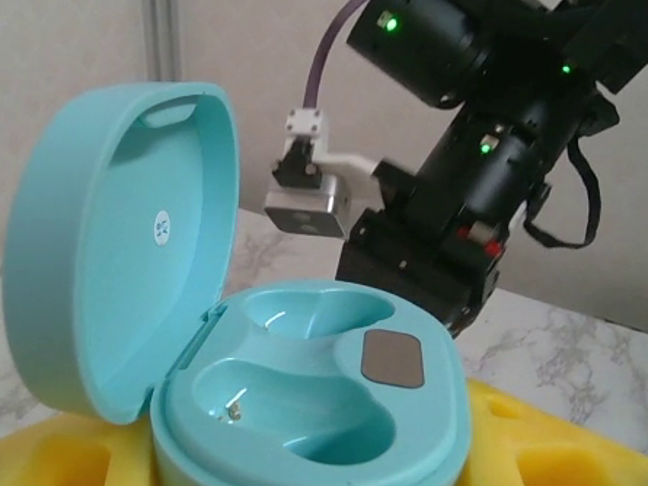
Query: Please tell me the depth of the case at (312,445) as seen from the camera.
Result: about 7 cm
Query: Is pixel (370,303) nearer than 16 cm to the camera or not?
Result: yes
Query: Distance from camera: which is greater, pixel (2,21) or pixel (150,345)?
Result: pixel (2,21)
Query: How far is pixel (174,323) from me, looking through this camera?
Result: about 9 cm
